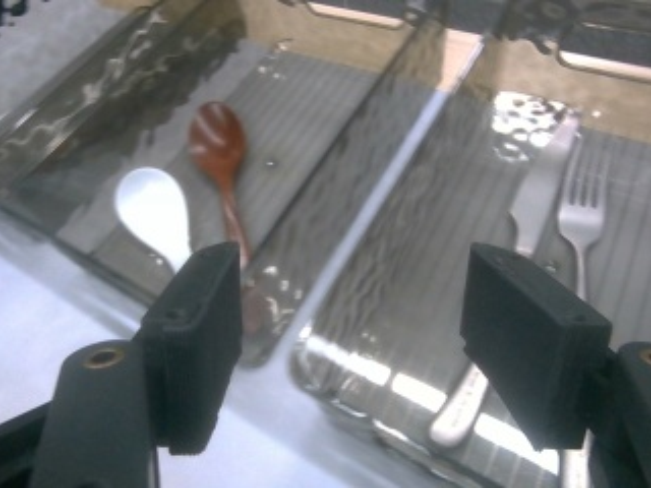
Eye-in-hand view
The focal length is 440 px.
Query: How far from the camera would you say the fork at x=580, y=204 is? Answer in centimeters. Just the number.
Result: 26.0
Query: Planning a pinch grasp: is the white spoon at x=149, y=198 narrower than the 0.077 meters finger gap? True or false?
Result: true
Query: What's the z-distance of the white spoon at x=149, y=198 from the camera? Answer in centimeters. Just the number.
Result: 29.0
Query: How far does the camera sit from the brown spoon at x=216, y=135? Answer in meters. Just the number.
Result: 0.310
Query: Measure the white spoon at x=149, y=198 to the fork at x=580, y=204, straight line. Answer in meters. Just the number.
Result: 0.267
